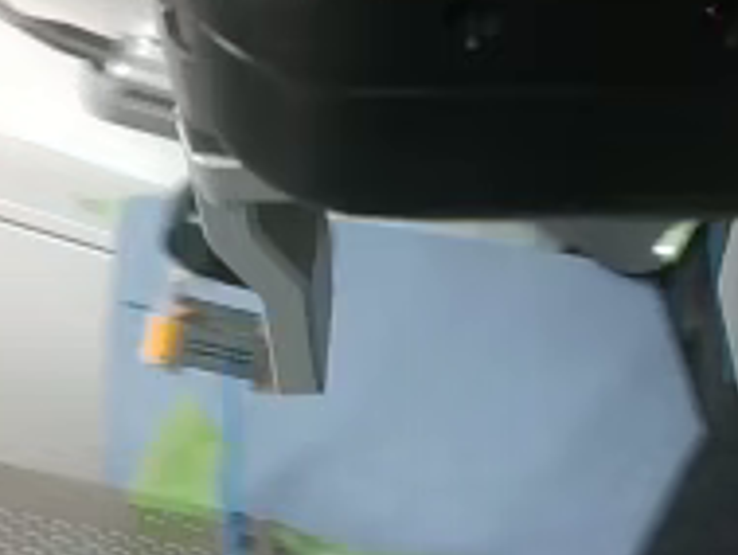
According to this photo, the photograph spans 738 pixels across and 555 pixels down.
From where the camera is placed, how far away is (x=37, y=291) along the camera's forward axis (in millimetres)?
1297

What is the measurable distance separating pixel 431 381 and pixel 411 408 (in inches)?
1.84

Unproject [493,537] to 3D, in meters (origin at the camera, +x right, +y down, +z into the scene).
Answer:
(0.121, 0.251, 1.133)

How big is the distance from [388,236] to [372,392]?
0.777ft

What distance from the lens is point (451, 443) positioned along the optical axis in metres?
1.20

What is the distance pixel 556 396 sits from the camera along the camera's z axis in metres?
1.28

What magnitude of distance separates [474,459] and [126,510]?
1.386 ft

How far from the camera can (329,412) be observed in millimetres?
1192

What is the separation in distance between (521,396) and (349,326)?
0.20 m

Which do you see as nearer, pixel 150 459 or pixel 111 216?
pixel 150 459

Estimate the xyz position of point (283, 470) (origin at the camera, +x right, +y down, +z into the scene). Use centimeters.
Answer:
(-8.1, 18.4, 112.7)

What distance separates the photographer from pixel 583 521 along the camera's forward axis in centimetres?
117.3

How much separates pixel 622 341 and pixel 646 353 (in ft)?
0.10

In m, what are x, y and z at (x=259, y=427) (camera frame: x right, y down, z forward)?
(-0.106, 0.147, 1.158)

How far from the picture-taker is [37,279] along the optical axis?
1.29m

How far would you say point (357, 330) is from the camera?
1.28 metres

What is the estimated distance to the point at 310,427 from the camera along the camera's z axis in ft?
3.85

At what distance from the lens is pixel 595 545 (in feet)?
3.79

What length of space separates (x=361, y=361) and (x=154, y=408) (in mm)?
241
